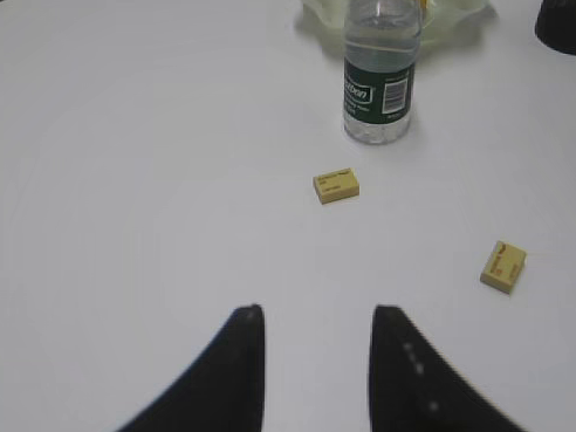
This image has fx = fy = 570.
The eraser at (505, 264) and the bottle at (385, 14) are 19.9 centimeters apart.
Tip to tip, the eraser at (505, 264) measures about 3.4 centimeters.
